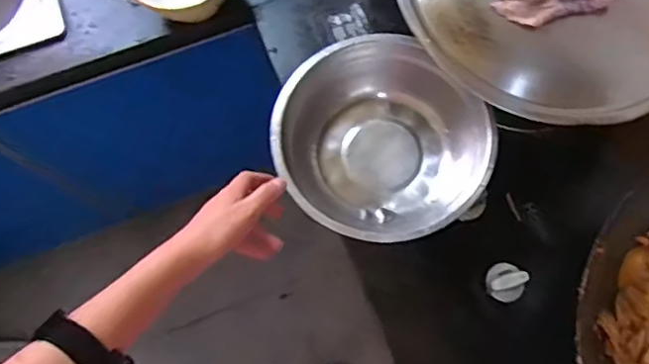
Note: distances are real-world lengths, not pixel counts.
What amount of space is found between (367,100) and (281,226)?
0.69 meters

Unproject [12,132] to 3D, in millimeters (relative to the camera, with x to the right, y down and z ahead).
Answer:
(-448, -75, 897)

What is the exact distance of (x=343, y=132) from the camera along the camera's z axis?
0.70 m

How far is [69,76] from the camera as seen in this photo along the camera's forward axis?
0.80 meters

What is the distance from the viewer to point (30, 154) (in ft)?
3.27

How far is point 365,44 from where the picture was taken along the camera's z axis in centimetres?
64.8

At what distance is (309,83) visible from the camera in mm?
645

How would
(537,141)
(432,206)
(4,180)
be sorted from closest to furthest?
(432,206) < (537,141) < (4,180)

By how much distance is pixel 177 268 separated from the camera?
50.0 centimetres

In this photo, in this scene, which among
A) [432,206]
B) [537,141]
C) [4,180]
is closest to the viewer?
[432,206]

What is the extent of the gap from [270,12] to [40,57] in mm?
282

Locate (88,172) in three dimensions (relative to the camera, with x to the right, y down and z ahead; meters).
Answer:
(-0.430, -0.021, 1.136)

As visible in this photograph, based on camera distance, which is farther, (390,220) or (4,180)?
(4,180)

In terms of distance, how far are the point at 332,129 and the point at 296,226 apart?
2.217ft

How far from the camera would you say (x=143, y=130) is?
1110mm

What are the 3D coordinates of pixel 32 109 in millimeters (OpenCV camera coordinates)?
(-406, -105, 865)

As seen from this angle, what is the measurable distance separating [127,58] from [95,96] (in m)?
0.17

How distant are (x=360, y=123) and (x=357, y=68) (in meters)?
0.07

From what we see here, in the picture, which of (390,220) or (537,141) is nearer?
(390,220)

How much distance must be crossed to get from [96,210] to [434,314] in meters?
0.85

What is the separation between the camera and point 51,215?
4.037 feet

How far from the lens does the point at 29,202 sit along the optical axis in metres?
1.15
